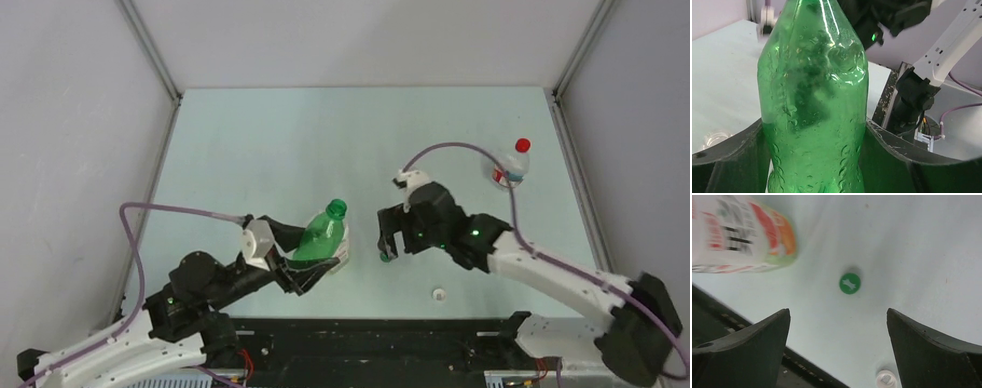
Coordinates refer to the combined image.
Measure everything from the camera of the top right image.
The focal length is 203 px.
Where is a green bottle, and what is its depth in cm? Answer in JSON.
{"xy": [811, 97], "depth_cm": 9.4}
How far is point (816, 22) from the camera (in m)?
0.095
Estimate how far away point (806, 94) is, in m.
0.093
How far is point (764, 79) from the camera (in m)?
0.103
